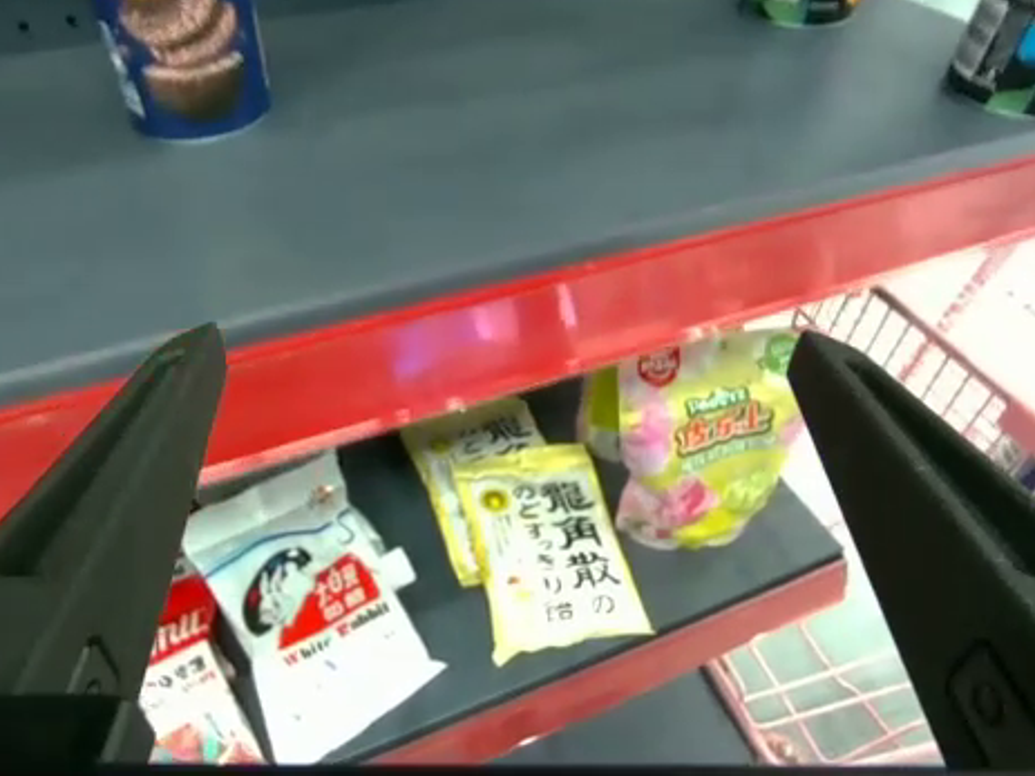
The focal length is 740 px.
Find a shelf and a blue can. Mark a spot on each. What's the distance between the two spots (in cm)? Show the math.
Shelf: pixel (481, 195), depth ≈ 29.5 cm
Blue can: pixel (182, 52), depth ≈ 30.9 cm
Difference across the image ≈ 14.1 cm
Depth difference = 30.9 - 29.5 = 1.4 cm
Total distance = √(difference across the image² + depth difference²) = √(14.1² + 1.4²) = 14.2 cm
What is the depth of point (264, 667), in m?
0.55
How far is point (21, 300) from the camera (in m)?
0.25
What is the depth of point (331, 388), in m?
0.25
